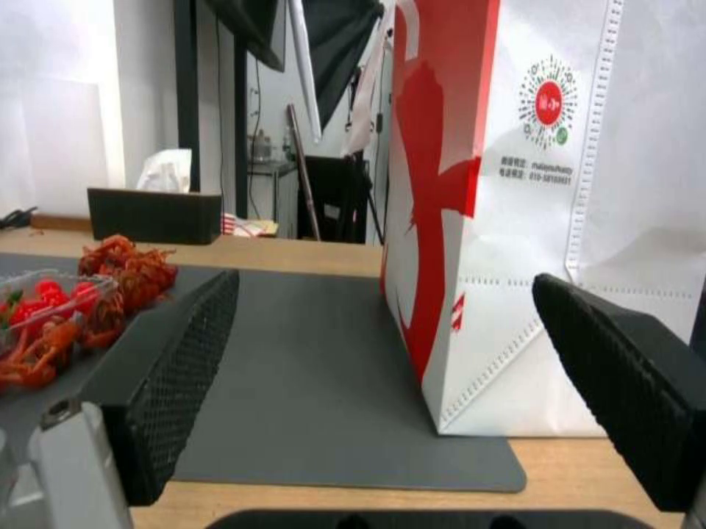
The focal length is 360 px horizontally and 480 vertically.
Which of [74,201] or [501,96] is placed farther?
[74,201]

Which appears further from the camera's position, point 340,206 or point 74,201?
point 340,206

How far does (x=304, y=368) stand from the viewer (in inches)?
14.03

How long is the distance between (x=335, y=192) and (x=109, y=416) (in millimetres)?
2767

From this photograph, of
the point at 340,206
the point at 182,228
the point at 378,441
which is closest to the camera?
the point at 378,441

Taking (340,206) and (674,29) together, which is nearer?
(674,29)

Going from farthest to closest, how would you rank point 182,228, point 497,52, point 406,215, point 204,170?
point 204,170, point 182,228, point 406,215, point 497,52

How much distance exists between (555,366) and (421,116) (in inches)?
7.47

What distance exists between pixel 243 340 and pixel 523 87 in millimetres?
326

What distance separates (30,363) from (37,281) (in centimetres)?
16.7

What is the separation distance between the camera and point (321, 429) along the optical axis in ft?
0.922

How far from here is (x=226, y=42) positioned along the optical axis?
120.3 cm

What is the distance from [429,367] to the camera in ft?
0.976

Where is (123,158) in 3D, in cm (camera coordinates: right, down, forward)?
(-51.5, -18.4, 79.3)

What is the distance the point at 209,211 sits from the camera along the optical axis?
74.7cm

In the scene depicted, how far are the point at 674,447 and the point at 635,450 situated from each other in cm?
1.1

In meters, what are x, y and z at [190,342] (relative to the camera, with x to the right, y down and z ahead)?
(-0.041, 0.014, 0.089)

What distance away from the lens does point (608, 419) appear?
9.2 centimetres

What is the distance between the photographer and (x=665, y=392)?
75 mm

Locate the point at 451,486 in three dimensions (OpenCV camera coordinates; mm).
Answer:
(65, 110, 239)

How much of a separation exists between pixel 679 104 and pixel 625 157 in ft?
0.141

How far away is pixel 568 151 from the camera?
24.8 cm

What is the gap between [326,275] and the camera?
62.2 cm
